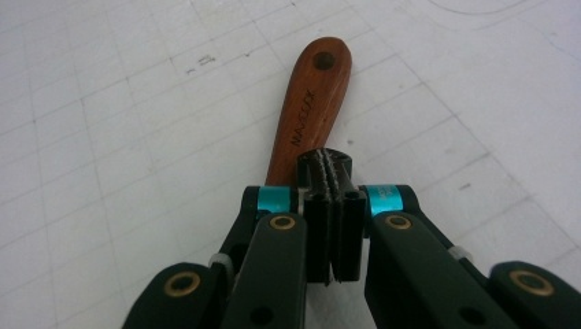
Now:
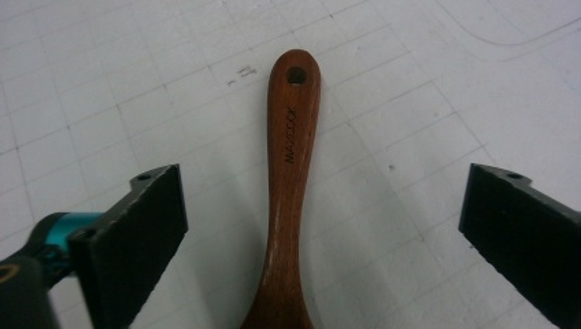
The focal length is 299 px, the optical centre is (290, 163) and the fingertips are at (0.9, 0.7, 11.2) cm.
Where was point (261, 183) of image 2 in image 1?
[210, 164]
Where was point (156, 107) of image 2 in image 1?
[117, 98]
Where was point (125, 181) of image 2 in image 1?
[76, 168]
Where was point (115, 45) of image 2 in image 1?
[88, 47]
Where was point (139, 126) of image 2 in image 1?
[98, 116]
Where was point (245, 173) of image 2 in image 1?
[194, 155]
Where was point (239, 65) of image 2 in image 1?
[199, 54]
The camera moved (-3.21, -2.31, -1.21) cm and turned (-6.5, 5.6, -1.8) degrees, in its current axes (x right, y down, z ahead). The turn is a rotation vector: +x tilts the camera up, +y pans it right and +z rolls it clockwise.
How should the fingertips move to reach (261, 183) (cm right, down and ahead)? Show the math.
In image 1: (210, 164)
Lens distortion: small
Corrected for the turn = (210, 164) rotated by (6.5, -5.6, 1.8) degrees = (178, 126)
Shift in x = 178 - 261 = -83 px
Pixels from centre = 178 - 290 = -112 px
Depth = (focal length · move right - pixels from centre · move ahead) / shift = (299 · (-3.21) - (-112) · (-1.21)) / (-83) = (-959.79 - 135.52) / (-83) = -1095.31 / (-83) = 13.2 cm
Right of the camera = (x - centre x) · depth / focal length = (261 - 290) · 13.2 / 299 = -1.3 cm
Down from the camera = (y - centre y) · depth / focal length = (183 - 163) · 13.2 / 299 = 0.9 cm
Offset = (right, down, depth) - fingertips = (-1.3, 0.9, 13.2) - (0.9, 0.7, 11.2) = (-2.2, 0.2, 2.0) cm
Is that point where the fingertips would close? no
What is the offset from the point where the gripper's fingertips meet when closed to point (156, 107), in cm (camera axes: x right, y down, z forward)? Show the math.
In image 1: (117, 98)
Lens distortion: small
Corrected for the turn = (117, 98) rotated by (6.5, -5.6, 1.8) degrees = (71, 49)
Shift in x = 71 - 156 = -85 px
Pixels from centre = 71 - 290 = -219 px
Depth = (focal length · move right - pixels from centre · move ahead) / shift = (299 · (-3.21) - (-219) · (-1.21)) / (-85) = (-959.79 - 264.99) / (-85) = -1224.78 / (-85) = 14.4 cm
Right of the camera = (x - centre x) · depth / focal length = (156 - 290) · 14.4 / 299 = -6.5 cm
Down from the camera = (y - centre y) · depth / focal length = (107 - 163) · 14.4 / 299 = -2.7 cm
Offset = (right, down, depth) - fingertips = (-6.5, -2.7, 14.4) - (0.9, 0.7, 11.2) = (-7.4, -3.4, 3.2) cm
Is that point where the fingertips would close? no
